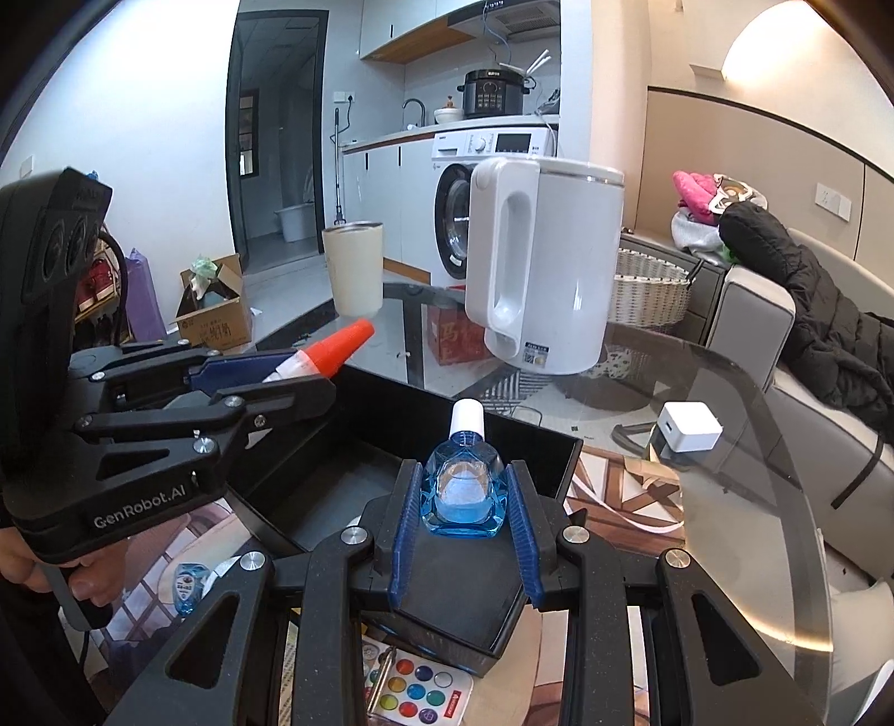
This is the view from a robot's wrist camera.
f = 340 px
Query: Roughly where is the white kettle relative to the camera, in millimeters? Use x forward, y left, z up for the axes and give x, y, z.
Result: (279, -74, 152)
Query: Please provide the camera-relative position of the blue bottle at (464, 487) as an (x, y, z) triple in millimeters, using the convention x forward, y left, z up.
Result: (111, 0, -33)
Query: Camera-frame coordinates of the white charger (x forward, y left, z up), in millimeters?
Result: (260, -201, -34)
